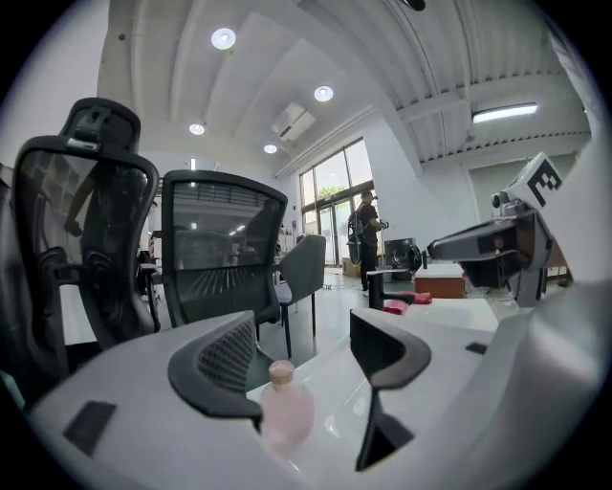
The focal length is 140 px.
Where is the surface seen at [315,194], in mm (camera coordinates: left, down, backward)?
(-456, -2041, -5933)

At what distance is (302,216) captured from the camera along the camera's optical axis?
648.1 centimetres

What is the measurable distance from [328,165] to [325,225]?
2450 millimetres

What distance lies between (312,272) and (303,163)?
615.8cm

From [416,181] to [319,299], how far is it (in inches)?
141.30

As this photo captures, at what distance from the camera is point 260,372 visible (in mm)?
698

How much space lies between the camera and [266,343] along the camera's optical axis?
3.357ft

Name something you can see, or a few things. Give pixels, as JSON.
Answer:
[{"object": "bottle", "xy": [285, 411]}]

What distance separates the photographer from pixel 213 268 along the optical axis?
1.605 feet

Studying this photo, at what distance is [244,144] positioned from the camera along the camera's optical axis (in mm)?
5094

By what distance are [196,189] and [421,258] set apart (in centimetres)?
302.7

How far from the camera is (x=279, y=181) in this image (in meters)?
6.949

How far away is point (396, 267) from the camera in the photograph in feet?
9.152

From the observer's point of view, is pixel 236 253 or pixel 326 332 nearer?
pixel 236 253

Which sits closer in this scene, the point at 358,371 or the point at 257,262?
the point at 358,371

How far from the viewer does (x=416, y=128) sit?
1716 mm

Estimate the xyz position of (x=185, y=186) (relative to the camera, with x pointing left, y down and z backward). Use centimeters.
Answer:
(36.0, -17.3, -34.9)

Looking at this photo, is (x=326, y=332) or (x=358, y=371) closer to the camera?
(x=358, y=371)
